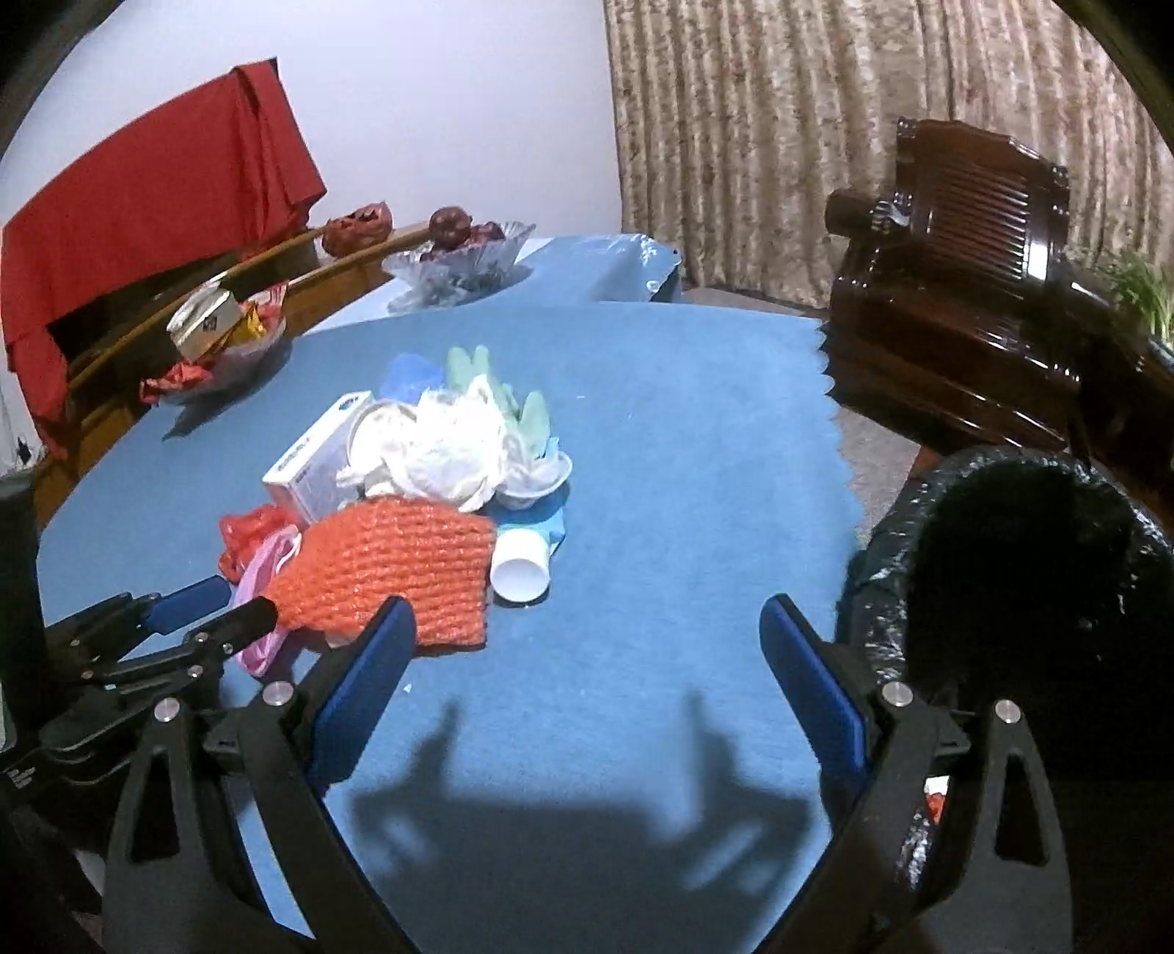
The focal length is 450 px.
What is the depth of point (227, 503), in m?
0.317
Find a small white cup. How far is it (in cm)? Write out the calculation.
Pixel: (522, 573)
Edge pixels: (519, 605), (521, 529)
Span in pixels = √((521 − 519)² + (605 − 529)²) = 76 px
Actual span ≈ 3.7 cm
Depth = focal length × actual span ÷ span in pixels = 450 × 3.7 ÷ 76 = 21.9 cm
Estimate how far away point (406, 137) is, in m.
1.317
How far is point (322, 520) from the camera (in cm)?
21.3
